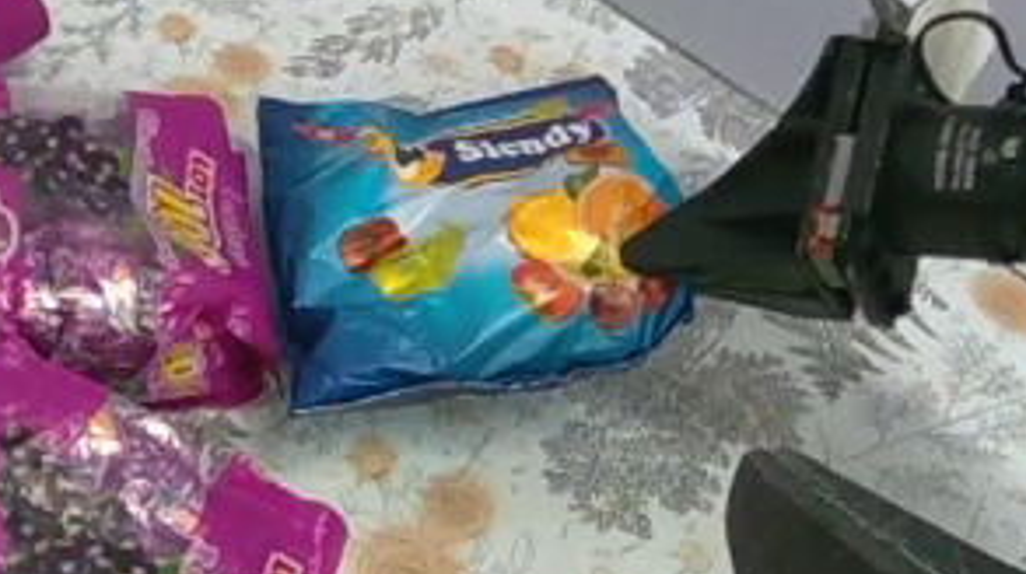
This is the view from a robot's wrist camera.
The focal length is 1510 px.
1. In this image, is the blue candy bag located at [453, 215] narrower than 10 cm? (yes/no)
No
